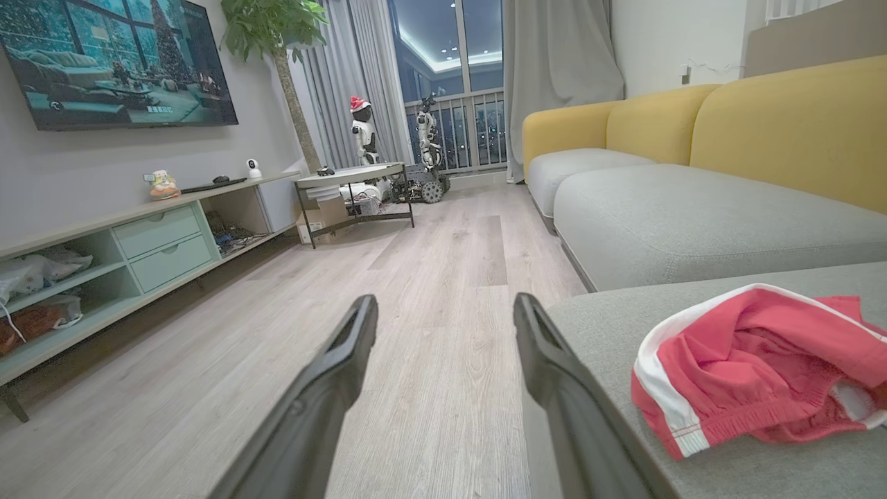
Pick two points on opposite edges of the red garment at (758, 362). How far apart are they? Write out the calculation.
Real span ≈ 12.1 cm
Opposite edges: (748, 286), (770, 441)
Span in the image = √((770 - 748)² + (441 - 286)²) = 157 px
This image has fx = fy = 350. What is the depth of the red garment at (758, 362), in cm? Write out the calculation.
Depth = focal length × real span / span in the image = 350 × 12.1 / 157 = 27.0 cm
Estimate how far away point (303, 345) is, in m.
1.178
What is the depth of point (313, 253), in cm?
218.4
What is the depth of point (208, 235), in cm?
168.0
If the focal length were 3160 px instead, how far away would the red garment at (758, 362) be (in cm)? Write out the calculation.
Depth = focal length × real span / span in the image = 3160 × 12.1 / 157 = 243.5 cm
